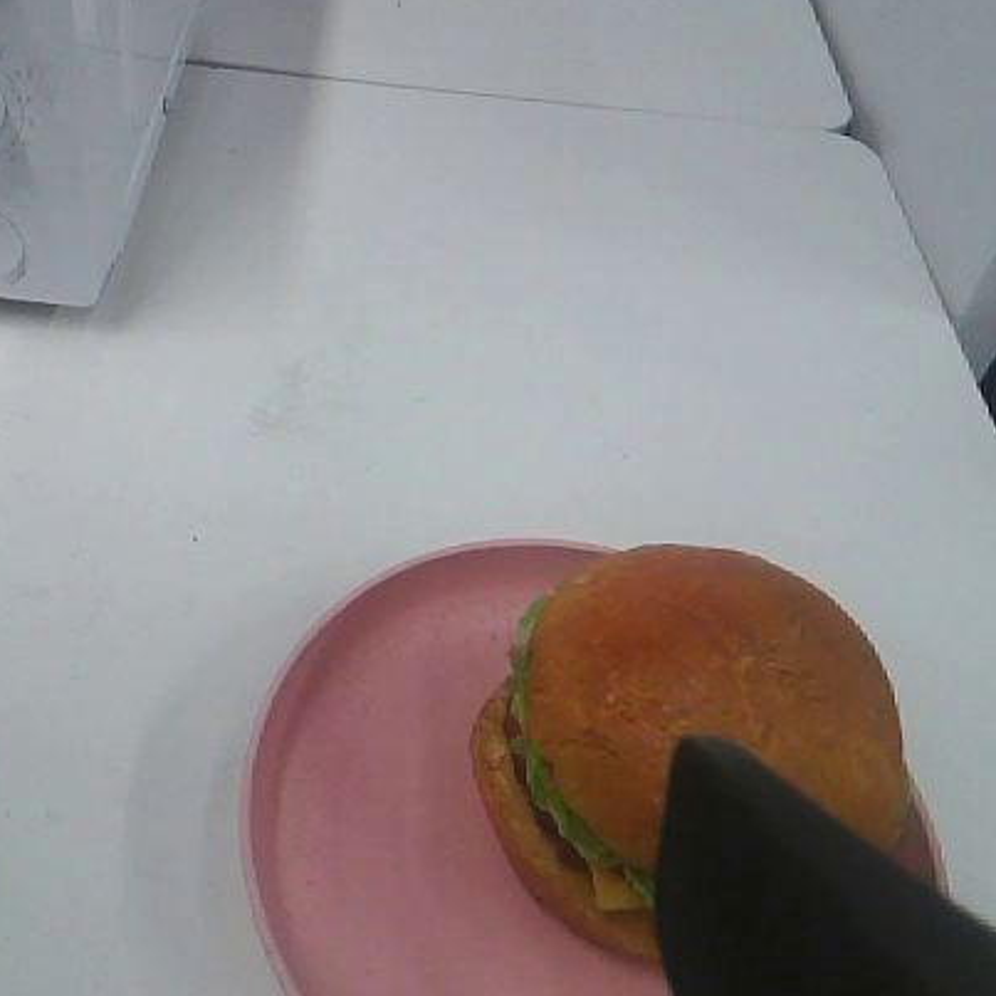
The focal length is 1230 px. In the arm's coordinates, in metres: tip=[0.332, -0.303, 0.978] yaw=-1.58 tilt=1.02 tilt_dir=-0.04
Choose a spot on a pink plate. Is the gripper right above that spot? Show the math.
Pink plate: at (379, 816)
Spot straight below the gripper: below the picture
Error right in the picture ~ 0.036 m
Error up in the picture ~ 0.103 m
Picture right, in the arm's axes = (cos(yaw), sin(yaw)) = (cos(-1.58), sin(-1.58)) = (-0.009, -1.000)
Picture up, in the arm's axes = (-sin(yaw), cos(yaw)) = (1.000, -0.009)
Move = error right * picture right + error up * picture up = 0.036 * (-0.009, -1.000) + 0.103 * (1.000, -0.009) = (0.103, -0.037) m
New position = tip + move = (0.332, -0.303) + (0.103, -0.037) = (0.435, -0.340) m
Distance to move = sqrt(0.103**2 + (-0.037)**2) = 0.109 m
Lined up (within 0.02 m)? 0.109 >= 0.02, so no
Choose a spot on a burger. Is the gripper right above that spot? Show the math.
Burger: at (698, 690)
Spot straight below the gripper: below the picture
Error right in the picture ~ 0.107 m
Error up in the picture ~ 0.100 m
Picture right, in the arm's axes = (cos(yaw), sin(yaw)) = (cos(-1.58), sin(-1.58)) = (-0.009, -1.000)
Picture up, in the arm's axes = (-sin(yaw), cos(yaw)) = (1.000, -0.009)
Move = error right * picture right + error up * picture up = 0.107 * (-0.009, -1.000) + 0.100 * (1.000, -0.009) = (0.099, -0.108) m
New position = tip + move = (0.332, -0.303) + (0.099, -0.108) = (0.431, -0.411) m
Distance to move = sqrt(0.099**2 + (-0.108)**2) = 0.147 m
Lined up (within 0.02 m)? 0.147 >= 0.02, so no
